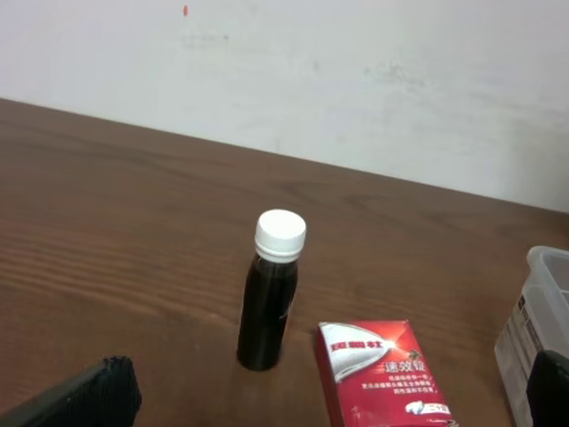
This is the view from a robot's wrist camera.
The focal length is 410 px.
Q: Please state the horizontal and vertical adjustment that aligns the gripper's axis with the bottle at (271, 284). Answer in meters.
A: The gripper should go 0.031 meters left and 0.068 meters down.
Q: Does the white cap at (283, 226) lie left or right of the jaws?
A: Left, that's it.
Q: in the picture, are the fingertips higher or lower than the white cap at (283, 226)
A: In the picture, the fingertips appear lower than the white cap at (283, 226).
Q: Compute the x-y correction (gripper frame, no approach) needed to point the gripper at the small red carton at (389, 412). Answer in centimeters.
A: Go 4.0 centimeters right and 13.3 centimeters down.
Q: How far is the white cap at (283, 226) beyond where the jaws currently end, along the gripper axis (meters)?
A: About 0.144 meters.
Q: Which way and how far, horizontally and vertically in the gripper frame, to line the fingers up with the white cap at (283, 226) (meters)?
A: Go 0.023 meters left and 0.031 meters down.
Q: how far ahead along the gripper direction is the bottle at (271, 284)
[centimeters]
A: Roughly 13.9 centimeters ahead of the tips.
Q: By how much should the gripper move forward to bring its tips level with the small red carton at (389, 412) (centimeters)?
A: Still 10.0 centimeters.
